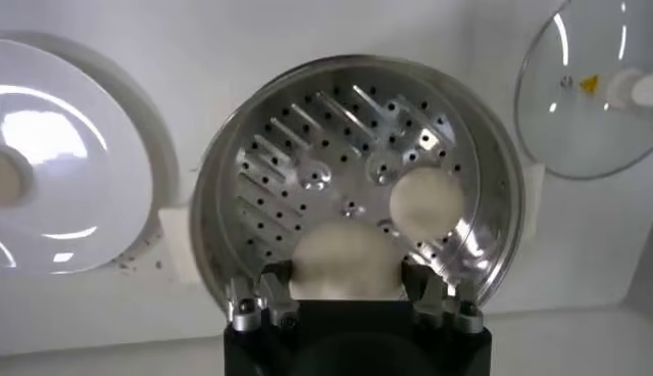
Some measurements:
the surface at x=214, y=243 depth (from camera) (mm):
327
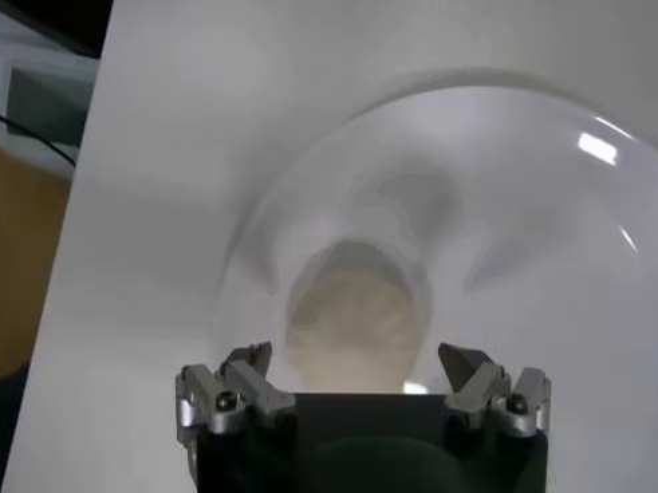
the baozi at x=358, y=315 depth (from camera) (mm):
277
